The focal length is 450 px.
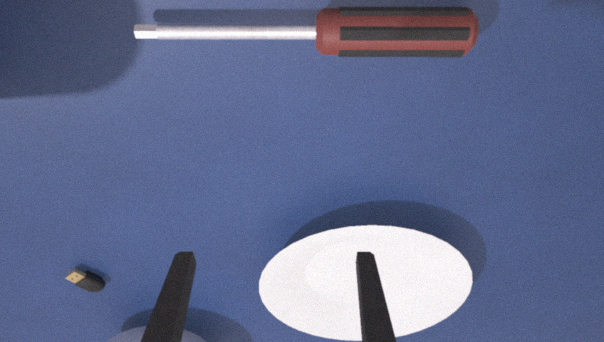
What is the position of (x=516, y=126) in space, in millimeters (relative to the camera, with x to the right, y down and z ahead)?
(117, -24, 244)

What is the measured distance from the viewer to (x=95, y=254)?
33.3 centimetres

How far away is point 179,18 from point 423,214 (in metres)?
0.19

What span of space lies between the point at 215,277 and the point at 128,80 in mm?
180

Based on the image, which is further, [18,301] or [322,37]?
[18,301]

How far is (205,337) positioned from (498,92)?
336 mm

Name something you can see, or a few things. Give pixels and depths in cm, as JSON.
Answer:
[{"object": "screwdriver", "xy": [352, 31], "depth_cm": 18.5}, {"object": "plug", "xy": [86, 280], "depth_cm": 34.1}, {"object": "plate", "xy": [329, 286], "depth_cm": 35.1}]

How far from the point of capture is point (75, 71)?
225mm

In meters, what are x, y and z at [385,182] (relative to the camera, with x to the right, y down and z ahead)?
(0.052, 0.007, 0.275)

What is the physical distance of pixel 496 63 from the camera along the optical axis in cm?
21.7

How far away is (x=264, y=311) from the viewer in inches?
15.21

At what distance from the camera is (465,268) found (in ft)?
1.00

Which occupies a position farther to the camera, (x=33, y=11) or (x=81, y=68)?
(x=81, y=68)

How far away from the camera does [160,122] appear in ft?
0.81

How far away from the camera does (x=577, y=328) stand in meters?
0.40

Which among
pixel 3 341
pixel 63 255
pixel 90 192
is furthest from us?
pixel 3 341

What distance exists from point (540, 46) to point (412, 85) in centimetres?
6.0

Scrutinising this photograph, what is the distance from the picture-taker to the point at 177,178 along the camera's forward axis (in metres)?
0.28
